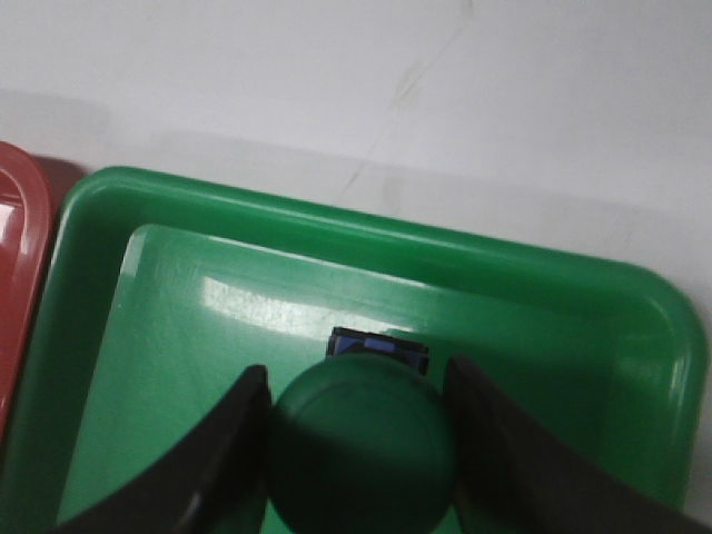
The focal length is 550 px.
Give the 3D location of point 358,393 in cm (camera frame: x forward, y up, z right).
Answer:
(9.3, -2.4, 0.1)

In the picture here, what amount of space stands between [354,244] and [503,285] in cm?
5.8

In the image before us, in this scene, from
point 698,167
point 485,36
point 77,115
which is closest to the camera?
point 698,167

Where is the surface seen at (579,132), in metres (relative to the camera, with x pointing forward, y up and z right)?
(0.219, 0.048, 0.090)

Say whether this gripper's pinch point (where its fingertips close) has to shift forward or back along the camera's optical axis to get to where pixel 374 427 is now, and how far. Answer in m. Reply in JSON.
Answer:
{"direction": "back", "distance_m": 0.026}

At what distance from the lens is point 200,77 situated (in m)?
0.26

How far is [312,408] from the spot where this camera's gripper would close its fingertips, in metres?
0.03

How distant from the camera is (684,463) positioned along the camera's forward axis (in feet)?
0.58

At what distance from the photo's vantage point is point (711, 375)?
0.20 m

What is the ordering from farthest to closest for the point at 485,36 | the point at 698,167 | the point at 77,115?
the point at 77,115 > the point at 485,36 > the point at 698,167

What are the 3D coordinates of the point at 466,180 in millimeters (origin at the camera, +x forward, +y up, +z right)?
(225, 30, 47)

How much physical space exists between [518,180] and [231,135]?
0.13m

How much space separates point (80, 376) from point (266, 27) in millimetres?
177

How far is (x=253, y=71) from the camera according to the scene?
25.2 centimetres

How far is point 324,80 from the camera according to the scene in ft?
0.80

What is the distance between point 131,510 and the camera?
6.7cm

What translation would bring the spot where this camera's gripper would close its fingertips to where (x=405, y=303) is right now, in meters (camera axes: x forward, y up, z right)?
(0.107, 0.012, 0.019)

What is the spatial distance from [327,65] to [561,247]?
0.417ft

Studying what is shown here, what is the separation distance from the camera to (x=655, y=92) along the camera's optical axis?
21.6 cm

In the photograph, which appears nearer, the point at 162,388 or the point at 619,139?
the point at 619,139

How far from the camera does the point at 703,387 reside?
0.588ft

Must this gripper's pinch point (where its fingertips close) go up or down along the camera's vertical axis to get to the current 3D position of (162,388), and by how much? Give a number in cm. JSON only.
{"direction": "down", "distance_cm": 2.7}

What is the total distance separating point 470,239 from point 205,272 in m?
0.12

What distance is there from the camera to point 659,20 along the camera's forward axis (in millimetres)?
219

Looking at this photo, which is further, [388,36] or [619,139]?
[388,36]

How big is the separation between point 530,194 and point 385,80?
7.9 centimetres

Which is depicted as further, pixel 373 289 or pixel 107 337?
pixel 107 337
